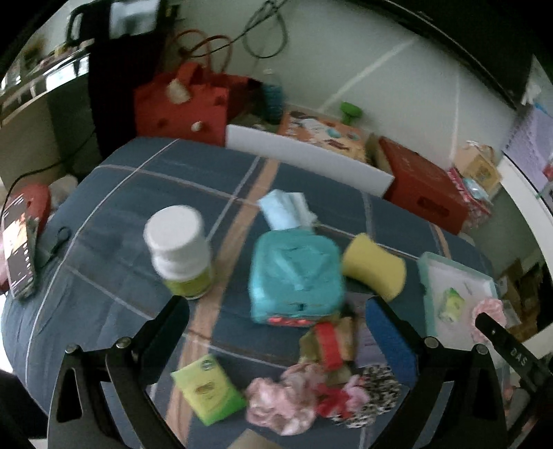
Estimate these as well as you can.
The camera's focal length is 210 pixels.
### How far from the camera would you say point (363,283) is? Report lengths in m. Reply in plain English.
It's 0.273 m away.

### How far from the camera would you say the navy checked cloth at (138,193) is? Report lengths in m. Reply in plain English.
It's 0.284 m away.

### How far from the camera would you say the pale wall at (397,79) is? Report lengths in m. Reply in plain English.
It's 0.454 m away.

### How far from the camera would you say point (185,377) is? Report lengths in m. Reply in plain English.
It's 0.150 m away.

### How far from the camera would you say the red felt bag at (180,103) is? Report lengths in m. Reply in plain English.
It's 0.393 m away.

